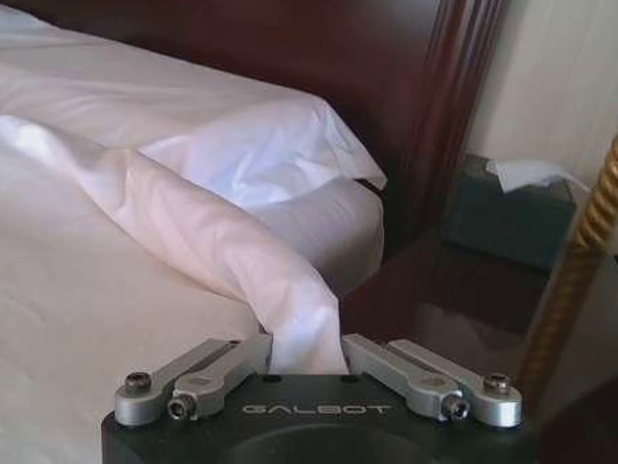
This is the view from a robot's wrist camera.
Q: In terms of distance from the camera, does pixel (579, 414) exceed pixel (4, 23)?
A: no
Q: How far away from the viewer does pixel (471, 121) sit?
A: around 82.3 cm
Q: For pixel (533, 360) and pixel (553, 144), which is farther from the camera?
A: pixel (553, 144)
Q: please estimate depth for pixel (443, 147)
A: around 82.1 cm
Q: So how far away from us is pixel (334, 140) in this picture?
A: around 80.1 cm
